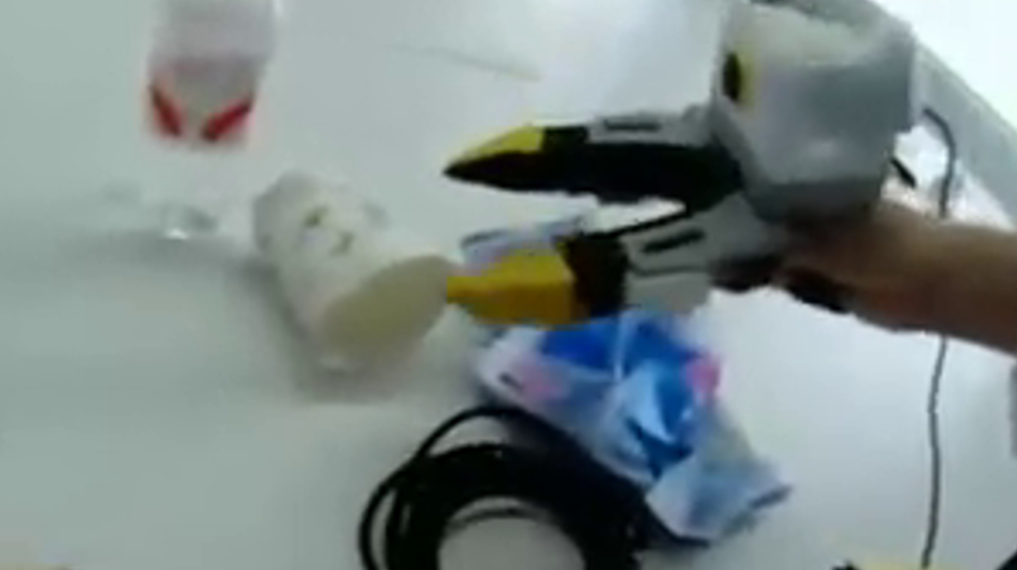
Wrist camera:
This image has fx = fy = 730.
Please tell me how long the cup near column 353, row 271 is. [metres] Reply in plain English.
Based on the photo, the length of the cup near column 353, row 271 is estimated at 0.094 metres.
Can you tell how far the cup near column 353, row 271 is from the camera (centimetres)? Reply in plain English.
From the lens, the cup near column 353, row 271 is about 29.5 centimetres away.
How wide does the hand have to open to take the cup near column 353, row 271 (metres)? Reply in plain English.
The width of the cup near column 353, row 271 is 0.063 metres.
